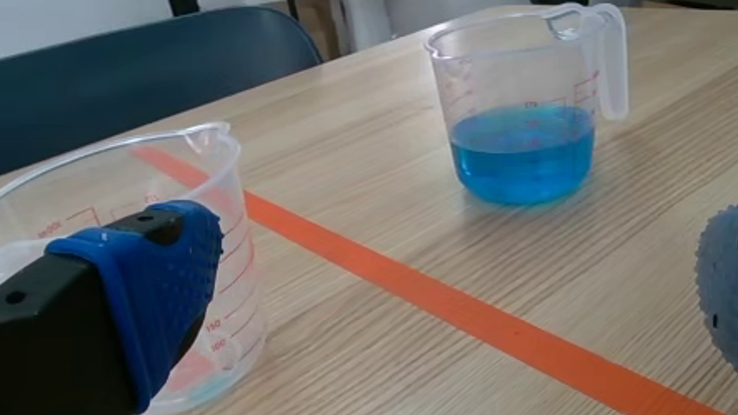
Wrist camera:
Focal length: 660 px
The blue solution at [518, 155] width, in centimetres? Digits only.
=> 7.4
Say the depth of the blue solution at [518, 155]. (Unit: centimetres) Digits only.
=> 33.0
